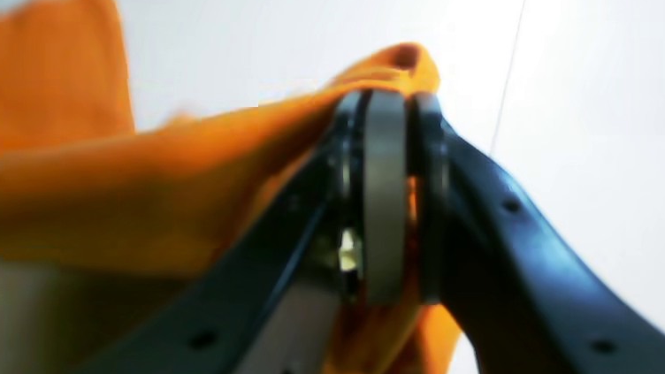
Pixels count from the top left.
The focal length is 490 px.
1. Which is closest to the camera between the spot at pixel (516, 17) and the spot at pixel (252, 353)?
The spot at pixel (252, 353)
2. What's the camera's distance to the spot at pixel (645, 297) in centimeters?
About 30.7 cm
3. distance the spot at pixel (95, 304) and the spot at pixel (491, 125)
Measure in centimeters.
About 29.5 cm
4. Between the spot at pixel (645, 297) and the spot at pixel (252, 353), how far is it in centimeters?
About 33.7 cm
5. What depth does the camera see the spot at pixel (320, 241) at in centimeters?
About 8.4 cm
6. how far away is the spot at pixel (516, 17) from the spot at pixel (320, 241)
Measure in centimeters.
About 43.7 cm
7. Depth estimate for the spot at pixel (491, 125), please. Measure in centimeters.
About 37.9 cm
